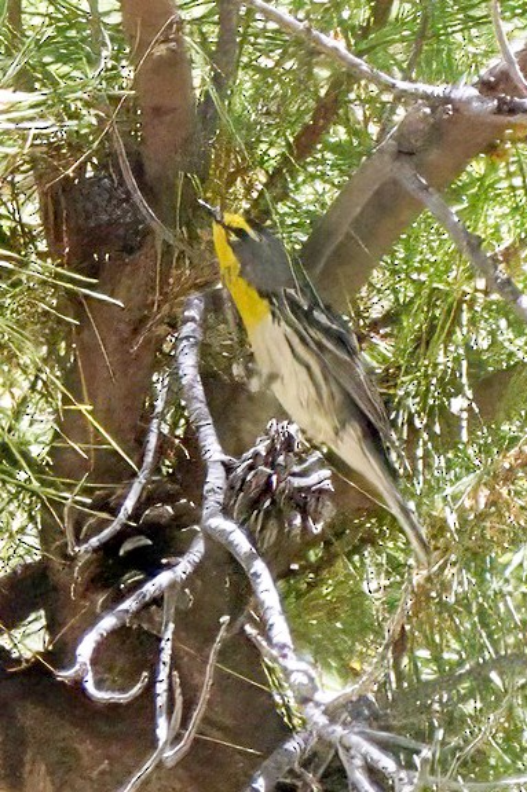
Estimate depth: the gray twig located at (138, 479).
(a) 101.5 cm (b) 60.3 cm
(b) 60.3 cm
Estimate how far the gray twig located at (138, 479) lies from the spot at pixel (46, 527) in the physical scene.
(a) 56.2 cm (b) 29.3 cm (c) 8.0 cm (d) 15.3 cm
(c) 8.0 cm
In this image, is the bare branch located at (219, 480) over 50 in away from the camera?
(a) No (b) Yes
(a) No
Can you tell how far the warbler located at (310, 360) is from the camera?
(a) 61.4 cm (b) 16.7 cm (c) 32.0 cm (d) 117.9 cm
(a) 61.4 cm
